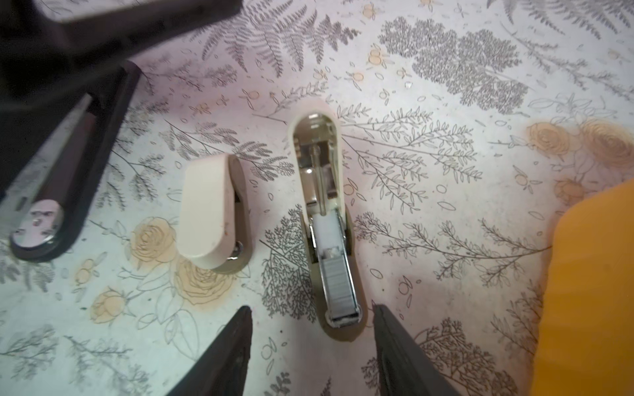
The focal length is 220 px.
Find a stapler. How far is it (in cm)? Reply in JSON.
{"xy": [313, 128], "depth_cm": 9.0}
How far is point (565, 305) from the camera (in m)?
0.107
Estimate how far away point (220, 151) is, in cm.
16.4
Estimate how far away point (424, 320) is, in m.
0.122
